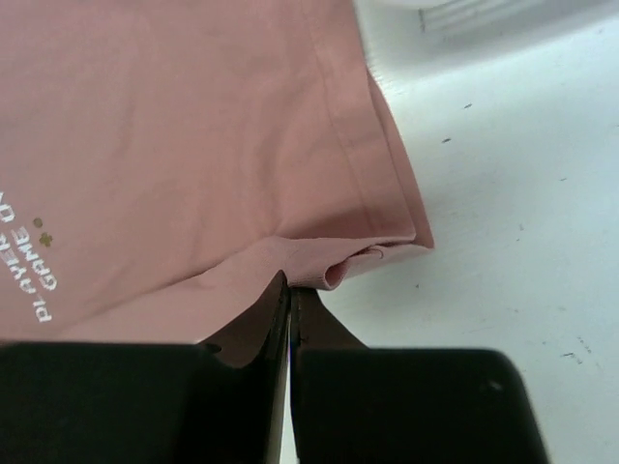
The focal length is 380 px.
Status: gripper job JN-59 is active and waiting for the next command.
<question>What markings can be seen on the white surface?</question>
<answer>It has small dark specks scattered across it.</answer>
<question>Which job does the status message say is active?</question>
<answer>The active job is JN-59.</answer>
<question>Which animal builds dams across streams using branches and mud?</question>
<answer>The beaver</answer>
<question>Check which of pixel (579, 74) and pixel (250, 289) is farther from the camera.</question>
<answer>pixel (250, 289)</answer>
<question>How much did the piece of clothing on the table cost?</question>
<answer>The photo doesn't show what it cost, so I can't tell.</answer>
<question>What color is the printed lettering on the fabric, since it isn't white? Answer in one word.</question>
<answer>White.</answer>
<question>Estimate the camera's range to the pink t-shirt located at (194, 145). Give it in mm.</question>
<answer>about 248 millimetres</answer>
